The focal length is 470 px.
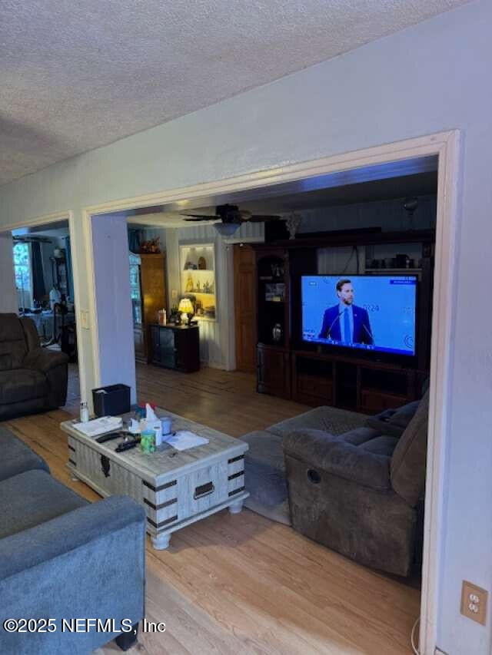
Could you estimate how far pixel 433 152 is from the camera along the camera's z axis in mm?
1595

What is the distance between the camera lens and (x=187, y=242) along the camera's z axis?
7336 millimetres

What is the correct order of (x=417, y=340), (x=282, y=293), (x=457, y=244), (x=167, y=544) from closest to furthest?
(x=457, y=244) → (x=167, y=544) → (x=417, y=340) → (x=282, y=293)

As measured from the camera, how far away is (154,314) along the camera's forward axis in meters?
7.61

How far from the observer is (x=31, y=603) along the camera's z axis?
1.55m

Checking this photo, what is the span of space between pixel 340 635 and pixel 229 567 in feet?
2.18

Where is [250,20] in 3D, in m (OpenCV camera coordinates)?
(0.01, -1.04, 1.57)

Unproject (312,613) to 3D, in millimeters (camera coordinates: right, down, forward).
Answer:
(298, 1281, 2086)

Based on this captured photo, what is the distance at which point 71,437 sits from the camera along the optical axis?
3205 mm

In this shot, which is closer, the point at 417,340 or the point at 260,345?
the point at 417,340

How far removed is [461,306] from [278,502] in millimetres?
1908

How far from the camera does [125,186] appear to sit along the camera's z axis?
3.11 m

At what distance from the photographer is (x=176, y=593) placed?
7.27ft

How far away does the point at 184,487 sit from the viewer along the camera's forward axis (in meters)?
2.58

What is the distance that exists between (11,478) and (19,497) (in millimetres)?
279

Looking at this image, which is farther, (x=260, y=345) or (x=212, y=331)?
(x=212, y=331)

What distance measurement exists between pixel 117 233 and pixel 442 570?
3.05m

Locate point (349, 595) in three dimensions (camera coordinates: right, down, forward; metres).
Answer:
(0.49, 1.27, 2.20)

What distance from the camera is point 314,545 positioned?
102 inches

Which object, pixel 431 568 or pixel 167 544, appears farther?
pixel 167 544

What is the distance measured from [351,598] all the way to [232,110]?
95.3 inches

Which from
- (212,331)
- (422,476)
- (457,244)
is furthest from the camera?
(212,331)

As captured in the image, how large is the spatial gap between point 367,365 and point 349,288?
2.69 ft
